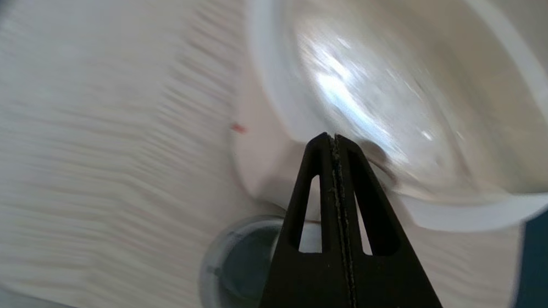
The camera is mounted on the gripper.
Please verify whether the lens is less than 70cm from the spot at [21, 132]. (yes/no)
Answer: yes
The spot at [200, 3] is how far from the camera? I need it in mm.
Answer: about 445mm
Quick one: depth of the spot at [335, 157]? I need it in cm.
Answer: about 11.4cm
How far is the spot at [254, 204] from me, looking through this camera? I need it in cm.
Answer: about 38.8cm
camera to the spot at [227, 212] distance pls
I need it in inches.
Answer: about 15.0in
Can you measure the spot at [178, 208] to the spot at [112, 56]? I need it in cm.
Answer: about 18.7cm
